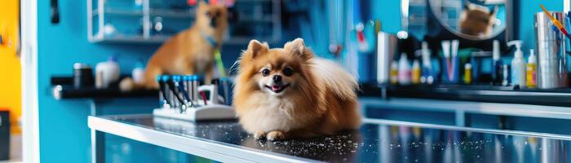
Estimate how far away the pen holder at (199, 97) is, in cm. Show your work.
Endpoints: (152, 112), (234, 112)
Actual span ≈ 28.8 cm
Span in the image = 234 - 152 = 82 px
Focal length ≈ 540 px
Distance from the camera = focal length * actual span / span in the image = 540 * 28.8 / 82 = 189.7 cm
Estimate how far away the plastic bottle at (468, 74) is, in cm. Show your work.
Endpoints: (467, 62), (467, 84)
Actual span ≈ 10.1 cm
Span in the image = 84 - 62 = 22 px
Distance from the camera = focal length * actual span / span in the image = 540 * 10.1 / 22 = 247.9 cm
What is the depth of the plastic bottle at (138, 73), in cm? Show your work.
Endpoints: (140, 61), (135, 81)
Actual span ≈ 13.2 cm
Span in the image = sqrt((140 - 135)^2 + (81 - 61)^2) = 21 px
Distance from the camera = focal length * actual span / span in the image = 540 * 13.2 / 21 = 339.4 cm
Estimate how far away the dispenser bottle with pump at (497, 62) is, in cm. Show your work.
Endpoints: (497, 40), (497, 85)
Actual span ≈ 20.2 cm
Span in the image = 85 - 40 = 45 px
Distance from the camera = focal length * actual span / span in the image = 540 * 20.2 / 45 = 242.4 cm
